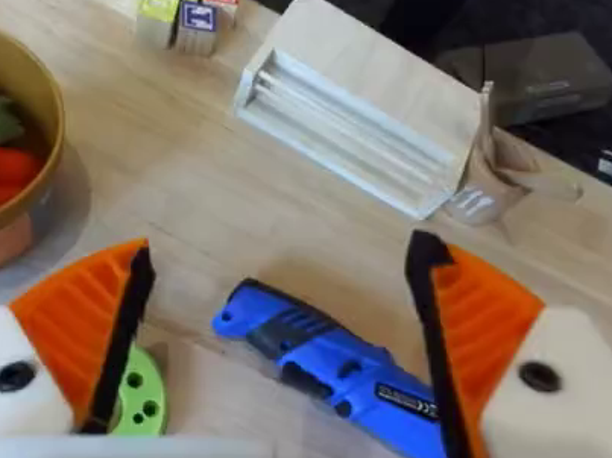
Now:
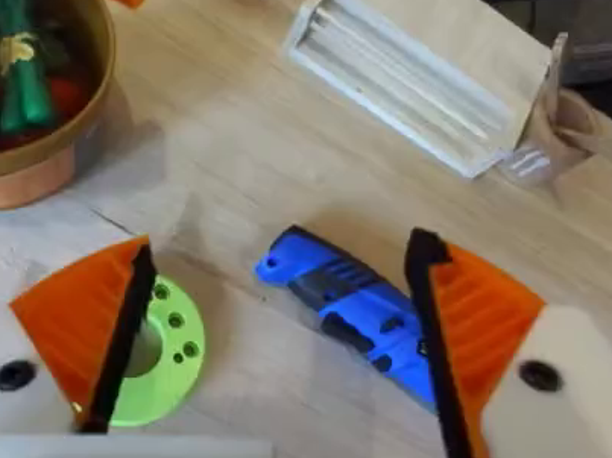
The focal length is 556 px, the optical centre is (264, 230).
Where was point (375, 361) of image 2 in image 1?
[336, 407]
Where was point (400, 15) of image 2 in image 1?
[338, 73]
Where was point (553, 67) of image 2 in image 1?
[484, 112]
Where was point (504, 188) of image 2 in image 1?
[454, 227]
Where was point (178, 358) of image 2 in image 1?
[138, 418]
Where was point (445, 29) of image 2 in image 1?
[382, 83]
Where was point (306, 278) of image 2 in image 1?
[262, 329]
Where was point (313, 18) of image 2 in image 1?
[257, 81]
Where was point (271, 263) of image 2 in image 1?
[226, 317]
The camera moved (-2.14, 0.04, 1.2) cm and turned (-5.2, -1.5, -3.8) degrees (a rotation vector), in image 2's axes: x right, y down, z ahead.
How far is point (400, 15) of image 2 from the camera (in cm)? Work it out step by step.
Same point in image 1: (338, 73)
Lens distortion: small
Corrected for the turn = (338, 73) rotated by (5.2, 1.5, 3.8) degrees = (368, 22)
Shift in x = 368 − 400 = -32 px
Pixels from centre = 368 − 264 = 104 px
Depth = (focal length × move right − pixels from centre × move ahead) ÷ shift = (556 × (-2.14) − 104 × 1.2) ÷ (-32) = (-1189.84 − 124.8) ÷ (-32) = -1314.64 ÷ (-32) = 41.1 cm
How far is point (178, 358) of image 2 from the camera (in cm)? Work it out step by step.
Same point in image 1: (138, 418)
Lens distortion: small
Corrected for the turn = (138, 418) rotated by (5.2, 1.5, 3.8) degrees = (146, 355)
Shift in x = 146 − 178 = -32 px
Pixels from centre = 146 − 264 = -118 px
Depth = (focal length × move right − pixels from centre × move ahead) ÷ shift = (556 × (-2.14) − (-118) × 1.2) ÷ (-32) = (-1189.84 − (-141.6)) ÷ (-32) = -1048.24 ÷ (-32) = 32.8 cm
